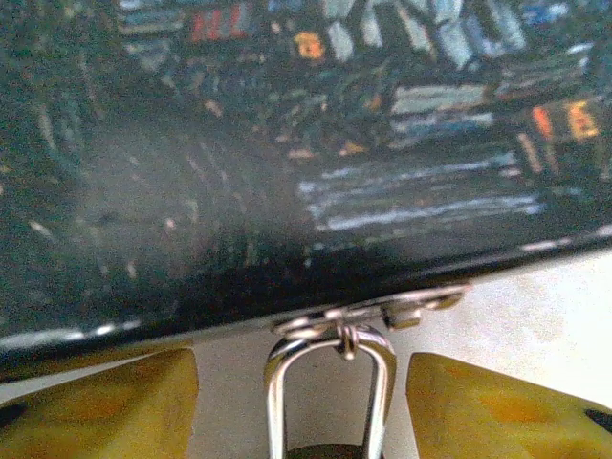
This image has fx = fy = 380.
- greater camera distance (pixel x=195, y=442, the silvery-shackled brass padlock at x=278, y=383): pixel x=195, y=442
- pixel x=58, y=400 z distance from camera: 66 mm
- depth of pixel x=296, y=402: 111 mm
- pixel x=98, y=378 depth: 74 mm
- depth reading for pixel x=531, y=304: 127 mm
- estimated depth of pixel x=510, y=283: 128 mm
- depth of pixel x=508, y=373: 121 mm
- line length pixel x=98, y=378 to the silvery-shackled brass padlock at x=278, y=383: 37 mm
